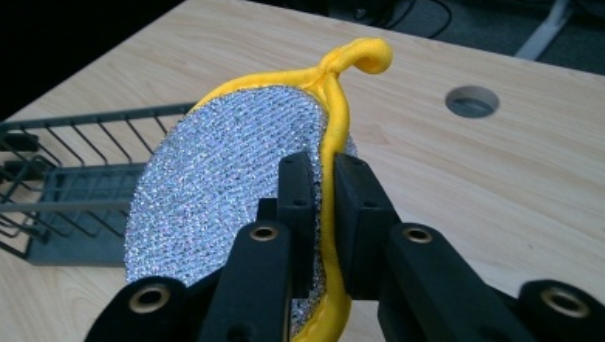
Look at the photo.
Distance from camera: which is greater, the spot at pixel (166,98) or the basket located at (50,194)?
The spot at pixel (166,98)
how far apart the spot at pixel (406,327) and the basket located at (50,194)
36.5 cm
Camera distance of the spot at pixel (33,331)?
27.3 cm
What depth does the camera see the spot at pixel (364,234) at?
7.8 cm
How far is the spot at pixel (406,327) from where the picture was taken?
7.0 cm
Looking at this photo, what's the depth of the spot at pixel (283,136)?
12.2 cm
